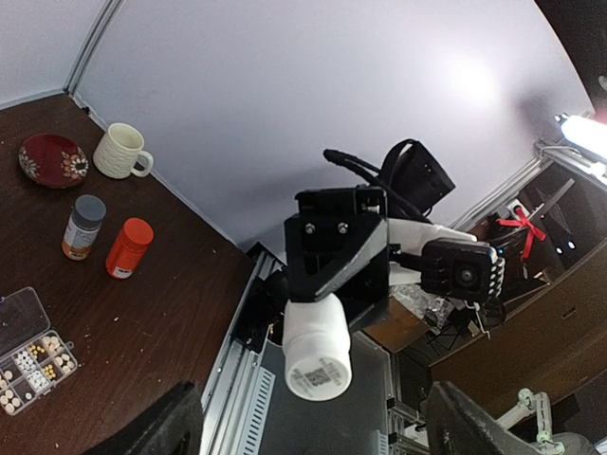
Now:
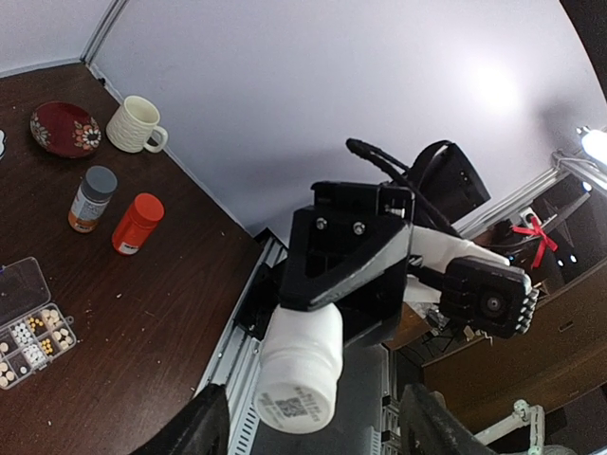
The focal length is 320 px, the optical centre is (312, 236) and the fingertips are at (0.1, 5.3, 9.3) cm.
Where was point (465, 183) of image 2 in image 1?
[429, 174]
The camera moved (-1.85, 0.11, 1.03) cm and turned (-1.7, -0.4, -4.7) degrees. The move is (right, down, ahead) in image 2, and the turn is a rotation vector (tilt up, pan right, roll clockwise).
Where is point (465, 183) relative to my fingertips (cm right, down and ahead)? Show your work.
Match in image 1: (429, 174)
Lens distortion: too large to triangulate
Estimated depth ≈ 22.8 cm
Right of the camera ≈ 11.9 cm
Down from the camera ≈ -4.2 cm
Offset = (right, down, depth) - fingertips = (11.9, -4.2, 22.8) - (0.1, 5.3, 9.3) = (11.8, -9.5, 13.5) cm
Between the fingers? no
